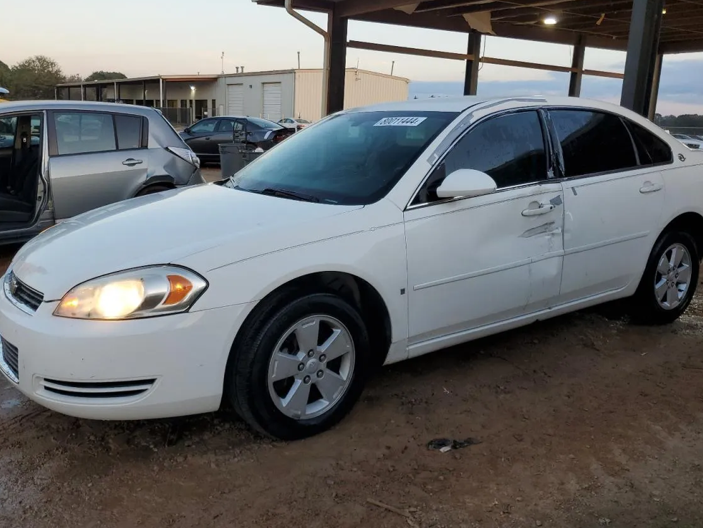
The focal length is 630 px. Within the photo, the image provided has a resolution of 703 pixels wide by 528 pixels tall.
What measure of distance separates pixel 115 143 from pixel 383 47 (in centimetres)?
637

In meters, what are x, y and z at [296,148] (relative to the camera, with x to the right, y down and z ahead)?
(-0.36, -0.75, 4.06)

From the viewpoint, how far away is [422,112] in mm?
3766

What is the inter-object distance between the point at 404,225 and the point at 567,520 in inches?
58.2

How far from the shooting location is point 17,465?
271 cm

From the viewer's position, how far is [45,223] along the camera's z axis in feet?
19.6

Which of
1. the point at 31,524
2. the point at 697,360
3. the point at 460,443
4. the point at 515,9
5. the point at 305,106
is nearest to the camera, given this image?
the point at 31,524

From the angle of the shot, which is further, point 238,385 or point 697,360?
point 697,360

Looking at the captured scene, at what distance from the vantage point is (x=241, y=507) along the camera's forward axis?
8.10ft

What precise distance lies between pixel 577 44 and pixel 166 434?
1439 cm

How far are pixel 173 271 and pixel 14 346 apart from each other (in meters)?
0.83

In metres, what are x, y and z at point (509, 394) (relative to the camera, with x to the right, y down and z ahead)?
(0.89, 0.73, 3.54)

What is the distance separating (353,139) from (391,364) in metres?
1.40

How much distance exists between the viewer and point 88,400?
2.57 m

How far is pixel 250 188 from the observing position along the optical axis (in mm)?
3670

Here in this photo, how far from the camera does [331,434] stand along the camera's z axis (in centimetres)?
304

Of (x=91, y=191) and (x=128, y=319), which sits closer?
(x=128, y=319)

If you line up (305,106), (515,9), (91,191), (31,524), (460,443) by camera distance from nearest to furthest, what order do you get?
(31,524) < (460,443) < (91,191) < (515,9) < (305,106)

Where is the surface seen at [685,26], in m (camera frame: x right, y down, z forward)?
(6.41, -4.56, 12.09)

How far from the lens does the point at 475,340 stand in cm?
435

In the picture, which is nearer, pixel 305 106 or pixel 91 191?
pixel 91 191

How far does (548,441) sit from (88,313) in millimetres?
2179

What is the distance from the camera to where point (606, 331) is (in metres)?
4.58
